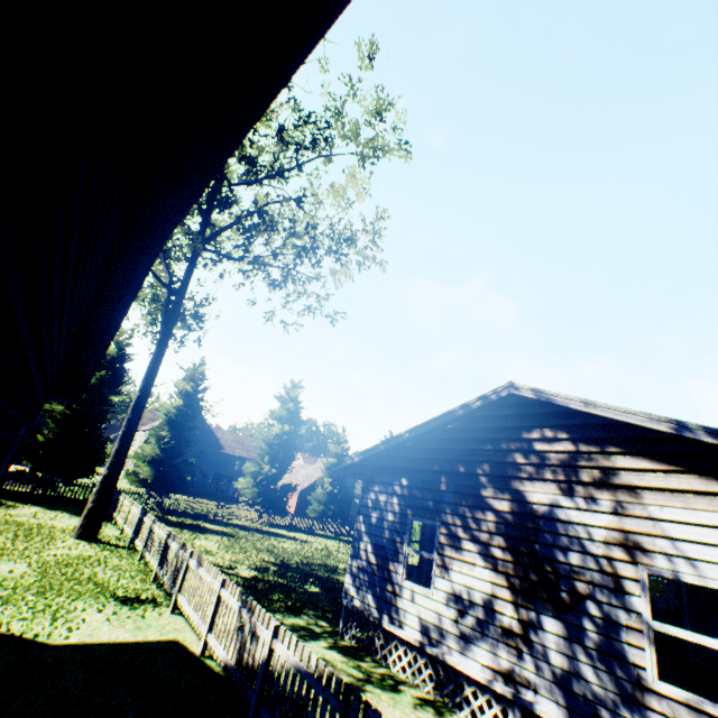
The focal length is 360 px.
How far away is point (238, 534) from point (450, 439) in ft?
64.6

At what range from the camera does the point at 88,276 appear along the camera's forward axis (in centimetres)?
444

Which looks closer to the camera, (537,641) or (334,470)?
(537,641)

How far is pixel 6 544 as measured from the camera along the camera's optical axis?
1134cm

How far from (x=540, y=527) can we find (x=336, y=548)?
23.0m

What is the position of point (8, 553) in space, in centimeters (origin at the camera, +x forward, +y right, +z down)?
(1055, -1031, 572)

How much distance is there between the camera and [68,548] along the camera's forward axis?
493 inches

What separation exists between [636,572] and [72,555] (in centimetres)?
1551

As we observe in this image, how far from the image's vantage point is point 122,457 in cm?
1543

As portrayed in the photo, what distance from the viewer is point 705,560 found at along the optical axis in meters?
5.29

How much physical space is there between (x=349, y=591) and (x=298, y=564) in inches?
328

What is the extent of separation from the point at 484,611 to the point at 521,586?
3.28 ft

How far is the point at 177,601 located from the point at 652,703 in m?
9.80

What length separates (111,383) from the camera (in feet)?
85.9

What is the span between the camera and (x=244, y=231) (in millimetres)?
17344

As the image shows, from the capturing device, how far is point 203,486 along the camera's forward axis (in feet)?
170

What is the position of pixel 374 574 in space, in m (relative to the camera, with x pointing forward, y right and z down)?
(9.67, 0.41, 5.82)

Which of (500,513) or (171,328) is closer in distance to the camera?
(500,513)

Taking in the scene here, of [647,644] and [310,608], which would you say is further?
[310,608]

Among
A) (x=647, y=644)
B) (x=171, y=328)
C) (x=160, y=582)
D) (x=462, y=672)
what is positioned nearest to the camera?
(x=647, y=644)

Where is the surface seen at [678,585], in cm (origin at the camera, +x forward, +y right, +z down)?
(1920, 1707, 1209)

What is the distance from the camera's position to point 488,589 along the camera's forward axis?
7.37 meters

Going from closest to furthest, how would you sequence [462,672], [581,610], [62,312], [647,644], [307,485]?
[62,312] < [647,644] < [581,610] < [462,672] < [307,485]
